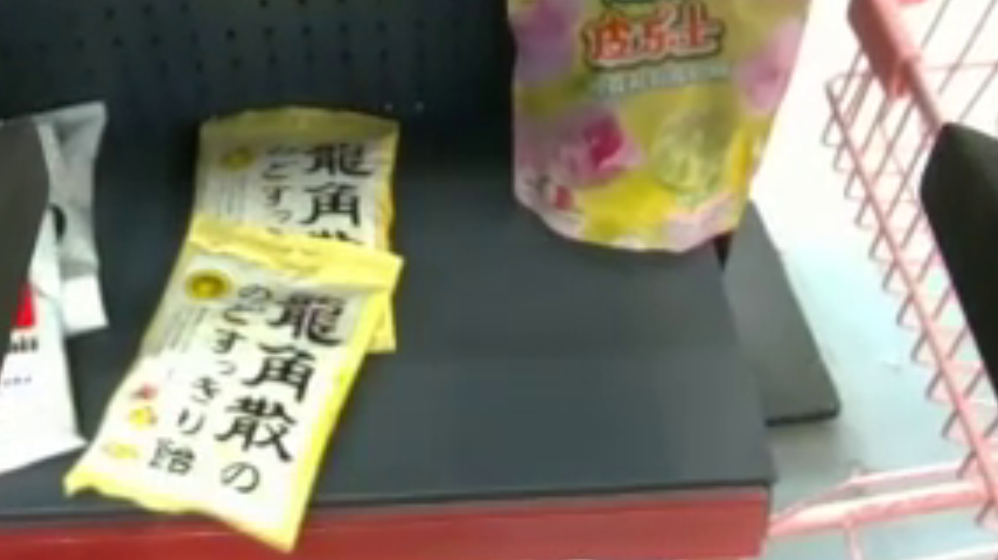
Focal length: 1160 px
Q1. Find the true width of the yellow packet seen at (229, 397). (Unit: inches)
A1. 4.8 in

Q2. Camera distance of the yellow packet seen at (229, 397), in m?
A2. 0.626 m

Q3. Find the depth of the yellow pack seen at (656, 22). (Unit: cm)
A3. 64.7 cm

